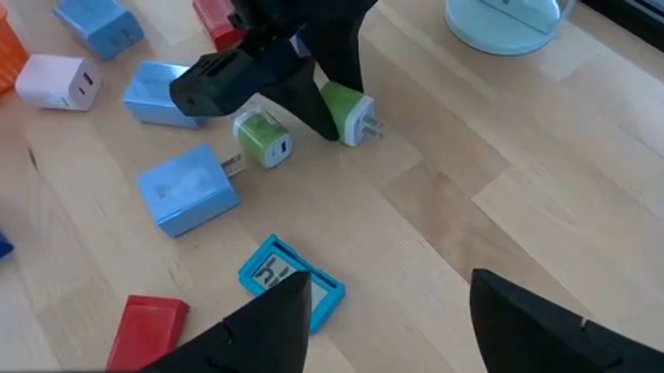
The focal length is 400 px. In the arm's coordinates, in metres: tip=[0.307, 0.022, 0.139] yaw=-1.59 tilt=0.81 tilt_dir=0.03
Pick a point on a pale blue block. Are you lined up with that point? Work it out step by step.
Pale blue block: at (148, 103)
Going straight down, the gripper lands at: (384, 357)
Gap right in the picture ≈ -0.177 m
Gap up in the picture ≈ 0.182 m
Picture right, in the arm's axes = (cos(yaw), sin(yaw)) = (cos(-1.59), sin(-1.59)) = (-0.019, -1.000)
Picture up, in the arm's axes = (-sin(yaw), cos(yaw)) = (1.000, -0.019)
Move = gap right * picture right + gap up * picture up = -0.177 * (-0.019, -1.000) + 0.182 * (1.000, -0.019) = (0.185, 0.174) m
Target = tip + move = (0.307, 0.022) + (0.185, 0.174) = (0.492, 0.196) m
Length of the move = sqrt(0.185^2 + 0.174^2) = 0.254 m
Lined up (within 0.02 m)? 0.254 >= 0.02, so no
